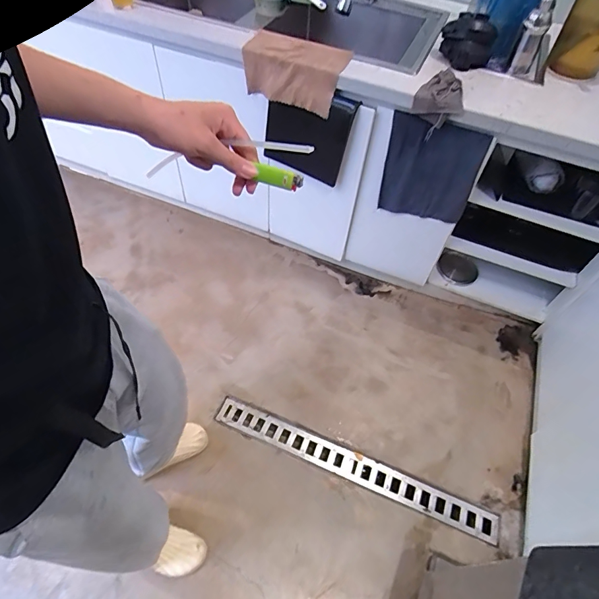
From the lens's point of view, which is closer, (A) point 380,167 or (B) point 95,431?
(B) point 95,431

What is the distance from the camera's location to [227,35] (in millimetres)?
1357

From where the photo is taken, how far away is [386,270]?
1.772m

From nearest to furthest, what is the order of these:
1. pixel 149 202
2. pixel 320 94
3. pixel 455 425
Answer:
pixel 320 94 < pixel 455 425 < pixel 149 202

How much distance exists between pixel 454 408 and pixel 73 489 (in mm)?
1332

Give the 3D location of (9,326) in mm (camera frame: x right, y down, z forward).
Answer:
(-243, 22, 340)

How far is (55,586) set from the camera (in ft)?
3.606

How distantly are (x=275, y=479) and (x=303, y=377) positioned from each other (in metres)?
0.374

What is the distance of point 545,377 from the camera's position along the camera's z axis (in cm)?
162.9

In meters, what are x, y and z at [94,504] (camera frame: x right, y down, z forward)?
(-0.278, 0.278, 0.552)

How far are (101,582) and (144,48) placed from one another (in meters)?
1.664

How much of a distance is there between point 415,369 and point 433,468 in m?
0.361

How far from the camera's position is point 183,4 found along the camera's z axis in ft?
5.722

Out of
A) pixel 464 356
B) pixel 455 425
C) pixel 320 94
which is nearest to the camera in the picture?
pixel 320 94

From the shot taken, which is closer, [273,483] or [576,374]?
[273,483]

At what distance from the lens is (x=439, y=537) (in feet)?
4.045

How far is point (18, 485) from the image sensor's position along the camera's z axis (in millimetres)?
423

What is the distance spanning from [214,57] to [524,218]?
1.259 meters

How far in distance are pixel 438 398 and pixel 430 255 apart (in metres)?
0.568

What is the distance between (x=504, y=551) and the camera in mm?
1217

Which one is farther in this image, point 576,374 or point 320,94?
point 576,374

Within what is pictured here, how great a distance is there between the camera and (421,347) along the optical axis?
5.483 feet

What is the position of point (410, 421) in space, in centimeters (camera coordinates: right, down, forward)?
(39.8, 43.8, 145.4)
